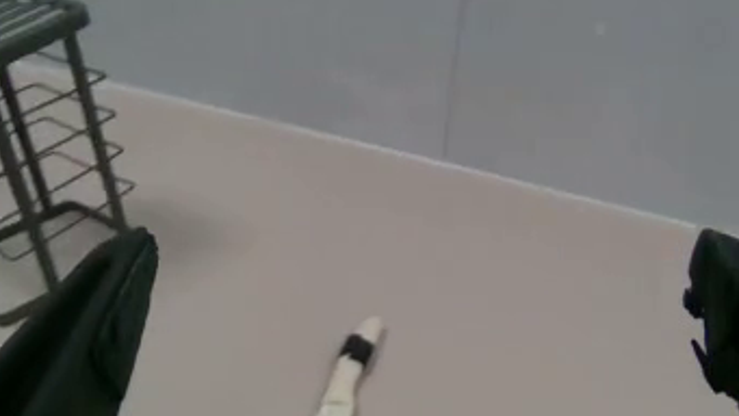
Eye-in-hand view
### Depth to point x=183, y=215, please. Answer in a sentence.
The range from the camera to point x=183, y=215 is 68.9 cm.

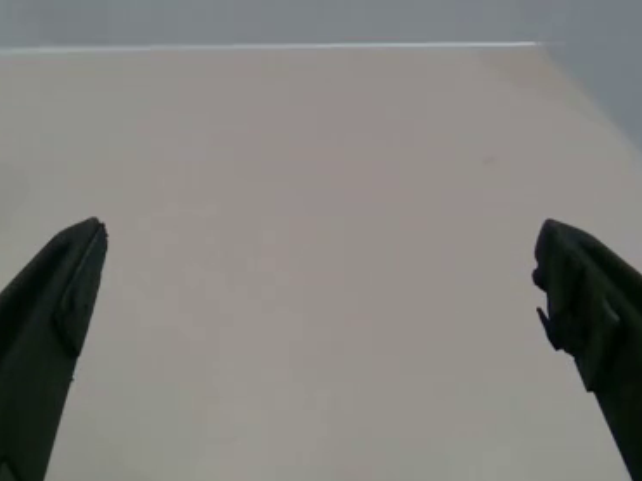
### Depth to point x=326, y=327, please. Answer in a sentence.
The range from the camera to point x=326, y=327 is 37.3 cm.

